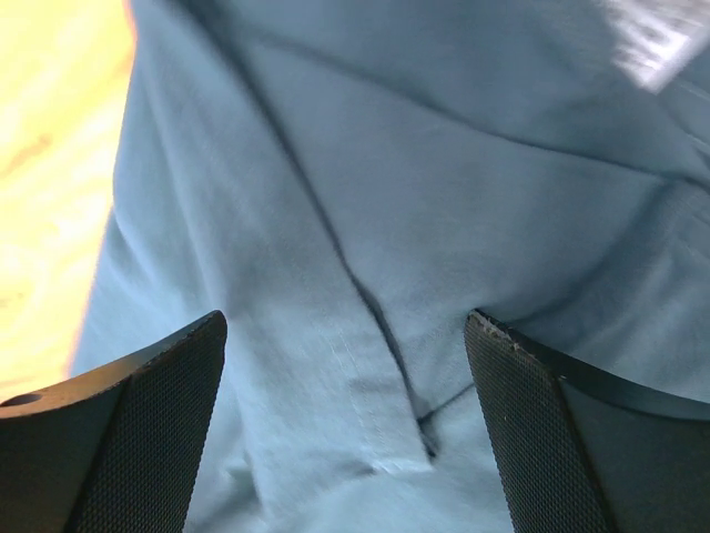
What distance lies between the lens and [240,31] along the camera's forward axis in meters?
0.127

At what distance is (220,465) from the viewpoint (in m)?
0.222

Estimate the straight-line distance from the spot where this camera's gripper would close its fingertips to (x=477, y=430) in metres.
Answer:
0.064

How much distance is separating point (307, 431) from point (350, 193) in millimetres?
103

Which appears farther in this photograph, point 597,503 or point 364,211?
point 364,211

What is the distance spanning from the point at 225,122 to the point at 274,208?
3.1 centimetres

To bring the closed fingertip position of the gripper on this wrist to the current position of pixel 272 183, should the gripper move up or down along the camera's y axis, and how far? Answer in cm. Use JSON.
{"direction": "up", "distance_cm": 4.7}

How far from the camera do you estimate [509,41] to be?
105 mm

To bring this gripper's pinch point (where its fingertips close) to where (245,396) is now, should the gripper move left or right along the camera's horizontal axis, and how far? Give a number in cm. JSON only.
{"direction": "left", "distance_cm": 4.3}

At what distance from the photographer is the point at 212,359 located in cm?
13.3

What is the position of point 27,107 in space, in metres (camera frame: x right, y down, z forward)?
(-0.130, -0.064, 0.171)

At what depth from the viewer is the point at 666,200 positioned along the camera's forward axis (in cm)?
10.9

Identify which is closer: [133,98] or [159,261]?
[133,98]

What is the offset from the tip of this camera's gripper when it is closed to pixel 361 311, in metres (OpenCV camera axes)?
(0.005, -0.004, 0.003)

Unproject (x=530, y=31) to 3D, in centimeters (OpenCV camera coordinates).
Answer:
(4.4, -5.6, 10.3)

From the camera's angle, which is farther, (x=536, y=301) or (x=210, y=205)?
(x=210, y=205)

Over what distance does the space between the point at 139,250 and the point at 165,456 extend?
0.103 m

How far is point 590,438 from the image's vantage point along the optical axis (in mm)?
74

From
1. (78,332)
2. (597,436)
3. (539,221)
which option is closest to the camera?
(597,436)

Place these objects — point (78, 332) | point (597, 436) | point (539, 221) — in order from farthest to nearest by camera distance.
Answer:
1. point (78, 332)
2. point (539, 221)
3. point (597, 436)

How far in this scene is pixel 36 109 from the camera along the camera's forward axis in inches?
6.71

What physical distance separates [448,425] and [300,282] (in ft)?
0.254

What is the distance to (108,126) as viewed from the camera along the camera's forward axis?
162 millimetres

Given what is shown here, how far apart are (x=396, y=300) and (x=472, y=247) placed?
3.1 centimetres

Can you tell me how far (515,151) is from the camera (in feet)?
0.380

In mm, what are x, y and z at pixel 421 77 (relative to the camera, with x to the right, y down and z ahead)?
(19, -51, 116)

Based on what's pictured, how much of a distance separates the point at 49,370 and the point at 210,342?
223mm
